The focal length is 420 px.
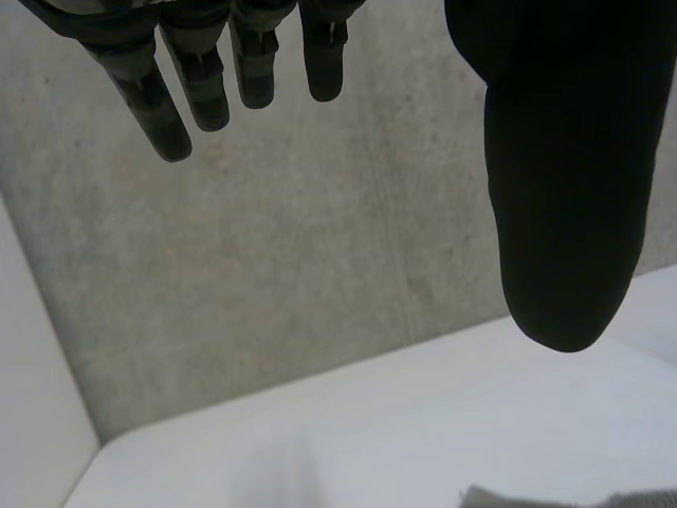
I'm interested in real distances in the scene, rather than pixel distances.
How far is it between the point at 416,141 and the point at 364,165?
0.099m

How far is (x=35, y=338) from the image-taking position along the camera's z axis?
580mm

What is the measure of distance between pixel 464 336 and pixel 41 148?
2.370ft

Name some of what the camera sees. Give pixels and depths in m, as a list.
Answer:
- white panel (32, 402): 0.540 m

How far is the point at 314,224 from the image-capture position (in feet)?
2.265

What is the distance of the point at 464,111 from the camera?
70.6cm

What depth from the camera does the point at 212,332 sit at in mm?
683

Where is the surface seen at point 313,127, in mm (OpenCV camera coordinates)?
(-41, -207, 660)

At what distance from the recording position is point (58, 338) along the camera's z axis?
2.080 ft

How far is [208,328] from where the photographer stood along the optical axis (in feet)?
2.233

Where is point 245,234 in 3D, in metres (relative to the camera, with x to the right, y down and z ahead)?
(-0.150, -0.037, 0.669)

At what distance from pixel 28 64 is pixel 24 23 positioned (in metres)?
0.051

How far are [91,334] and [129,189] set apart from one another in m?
0.237

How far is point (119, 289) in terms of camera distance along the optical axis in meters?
0.640

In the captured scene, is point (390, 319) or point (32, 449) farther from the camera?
point (390, 319)

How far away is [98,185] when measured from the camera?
611 mm
